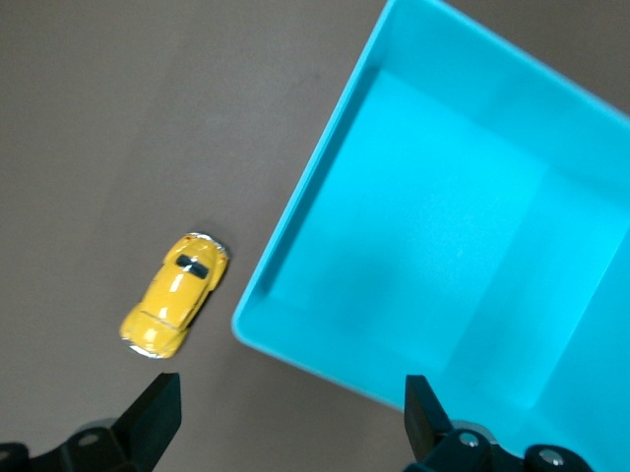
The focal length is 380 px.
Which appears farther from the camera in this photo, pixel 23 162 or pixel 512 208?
pixel 512 208

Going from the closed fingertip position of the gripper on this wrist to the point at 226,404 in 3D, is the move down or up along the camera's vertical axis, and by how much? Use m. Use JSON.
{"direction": "down", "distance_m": 0.084}

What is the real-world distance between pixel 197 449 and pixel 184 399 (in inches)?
1.91

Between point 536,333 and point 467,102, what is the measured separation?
0.744ft

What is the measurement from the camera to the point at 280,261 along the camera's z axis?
329 millimetres

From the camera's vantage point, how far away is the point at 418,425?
0.127 m

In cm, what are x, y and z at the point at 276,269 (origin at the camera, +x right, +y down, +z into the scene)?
(-3.6, 2.6, 33.0)

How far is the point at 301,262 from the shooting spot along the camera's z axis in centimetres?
33.2

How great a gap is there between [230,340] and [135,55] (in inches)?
9.80

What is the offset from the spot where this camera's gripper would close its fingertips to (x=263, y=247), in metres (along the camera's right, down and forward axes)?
(-0.037, -0.056, 0.165)

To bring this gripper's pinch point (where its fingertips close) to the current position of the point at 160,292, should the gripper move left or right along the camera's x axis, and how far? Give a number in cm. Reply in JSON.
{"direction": "left", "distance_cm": 10.9}

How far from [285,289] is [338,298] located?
47mm

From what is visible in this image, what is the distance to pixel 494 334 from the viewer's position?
358 mm

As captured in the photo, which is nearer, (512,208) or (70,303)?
(70,303)

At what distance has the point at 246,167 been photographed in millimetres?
322

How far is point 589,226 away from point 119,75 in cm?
43.6

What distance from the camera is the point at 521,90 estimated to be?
26.3 cm

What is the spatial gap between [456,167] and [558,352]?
20.8cm

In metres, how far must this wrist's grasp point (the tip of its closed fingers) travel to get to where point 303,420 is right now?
0.209

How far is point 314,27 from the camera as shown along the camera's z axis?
12.47 inches

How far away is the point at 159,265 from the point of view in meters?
0.321

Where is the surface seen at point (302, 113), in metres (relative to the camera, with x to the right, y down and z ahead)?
(-0.013, -0.107, 0.322)

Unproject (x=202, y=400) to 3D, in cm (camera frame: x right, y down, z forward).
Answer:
(-10.2, 14.2, 33.5)

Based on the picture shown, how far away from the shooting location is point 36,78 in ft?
0.978
